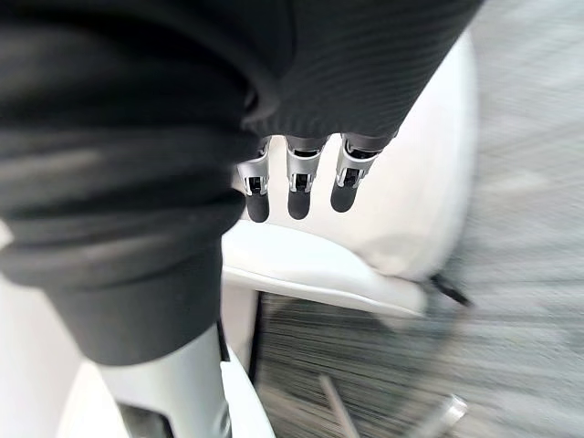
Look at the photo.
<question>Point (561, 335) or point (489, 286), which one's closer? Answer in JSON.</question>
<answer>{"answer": "point (561, 335)"}</answer>
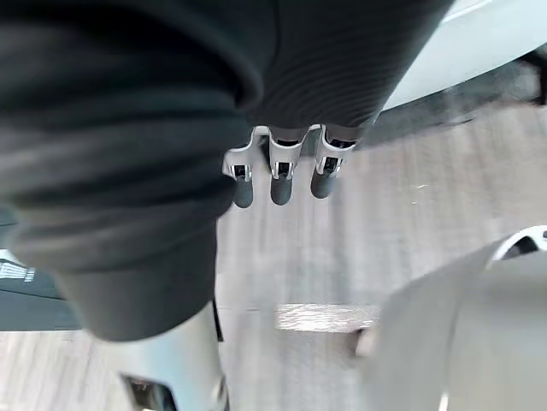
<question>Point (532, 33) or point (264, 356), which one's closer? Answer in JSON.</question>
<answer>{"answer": "point (532, 33)"}</answer>
